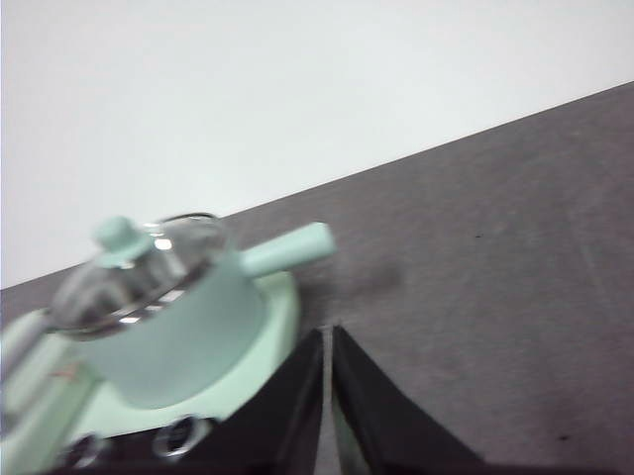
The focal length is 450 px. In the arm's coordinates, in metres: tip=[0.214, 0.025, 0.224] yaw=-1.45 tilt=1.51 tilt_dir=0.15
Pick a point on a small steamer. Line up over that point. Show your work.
Small steamer: at (183, 341)
Spot straight below the gripper: below the picture
Error right in the picture ≈ -0.153 m
Error up in the picture ≈ 0.174 m
Picture right, in the arm's axes = (cos(yaw), sin(yaw)) = (cos(-1.45), sin(-1.45)) = (0.121, -0.993)
Picture up, in the arm's axes = (-sin(yaw), cos(yaw)) = (0.993, 0.121)
Move = error right × picture right + error up × picture up = -0.153 × (0.121, -0.993) + 0.174 × (0.993, 0.121) = (0.154, 0.173) m
Target = tip + move = (0.214, 0.025) + (0.154, 0.173) = (0.368, 0.198) m
Length of the move = √(0.154² + 0.173²) = 0.232 m
Lined up before moving (within 0.02 m)? 0.232 ≥ 0.02, so no
